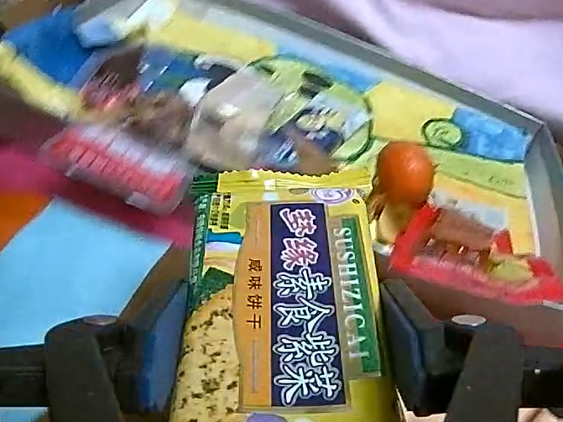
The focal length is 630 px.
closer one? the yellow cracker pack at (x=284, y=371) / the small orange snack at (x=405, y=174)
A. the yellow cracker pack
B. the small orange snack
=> A
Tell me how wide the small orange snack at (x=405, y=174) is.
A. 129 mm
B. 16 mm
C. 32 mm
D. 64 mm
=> C
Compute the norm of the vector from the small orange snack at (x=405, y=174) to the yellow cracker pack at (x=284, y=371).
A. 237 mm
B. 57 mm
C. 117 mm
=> A
